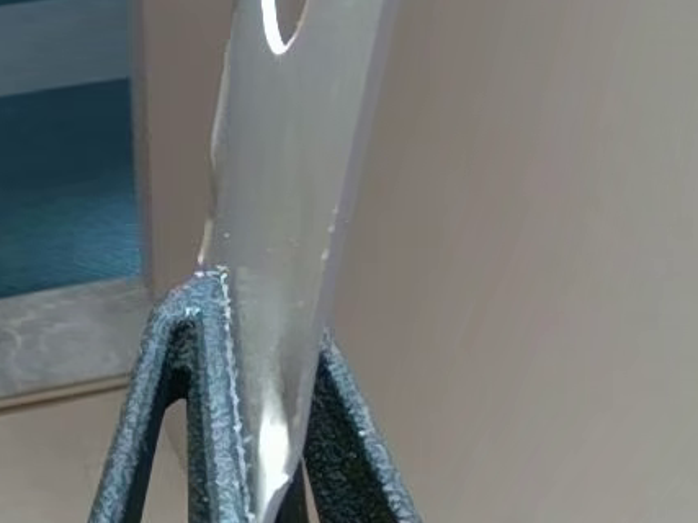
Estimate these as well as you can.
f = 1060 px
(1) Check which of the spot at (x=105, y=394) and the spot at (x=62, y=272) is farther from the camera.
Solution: the spot at (x=62, y=272)
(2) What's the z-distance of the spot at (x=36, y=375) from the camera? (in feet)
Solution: 4.7 ft
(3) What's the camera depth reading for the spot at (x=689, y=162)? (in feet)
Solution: 1.4 ft
